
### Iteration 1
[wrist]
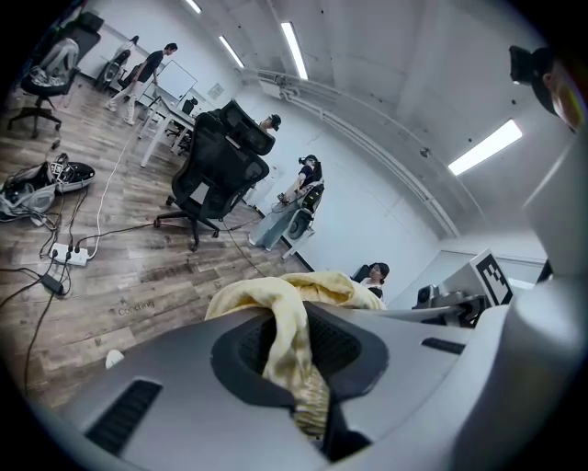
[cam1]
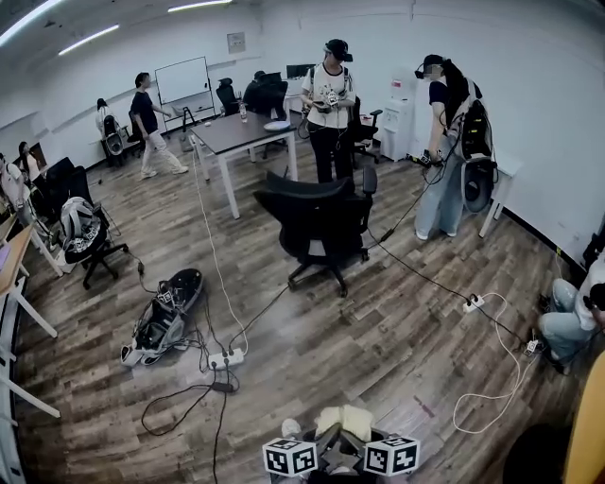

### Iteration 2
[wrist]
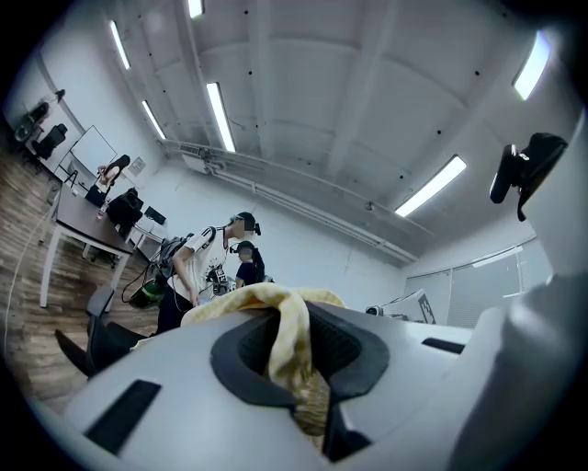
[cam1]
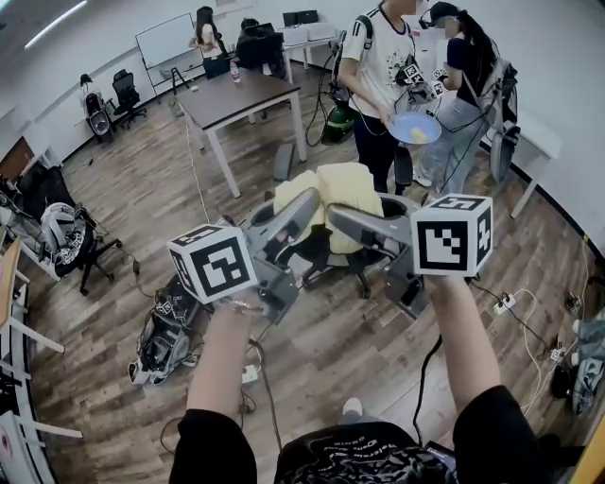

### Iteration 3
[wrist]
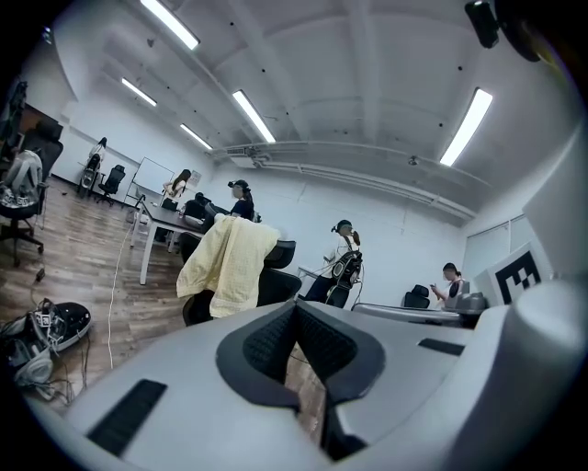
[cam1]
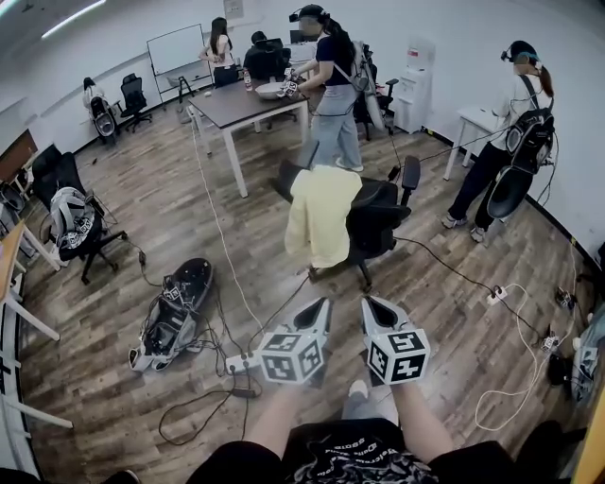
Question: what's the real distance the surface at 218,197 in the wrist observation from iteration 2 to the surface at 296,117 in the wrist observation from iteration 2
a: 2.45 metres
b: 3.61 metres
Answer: a

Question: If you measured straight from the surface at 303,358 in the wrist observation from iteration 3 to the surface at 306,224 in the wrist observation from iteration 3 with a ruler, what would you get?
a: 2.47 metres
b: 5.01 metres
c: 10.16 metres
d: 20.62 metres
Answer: a

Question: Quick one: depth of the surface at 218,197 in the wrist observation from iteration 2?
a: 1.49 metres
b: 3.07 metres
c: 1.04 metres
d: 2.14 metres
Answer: b

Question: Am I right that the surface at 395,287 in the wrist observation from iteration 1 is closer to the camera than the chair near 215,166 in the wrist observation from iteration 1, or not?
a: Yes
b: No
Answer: b

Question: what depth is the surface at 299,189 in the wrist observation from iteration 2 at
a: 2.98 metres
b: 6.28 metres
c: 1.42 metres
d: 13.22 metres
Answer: a

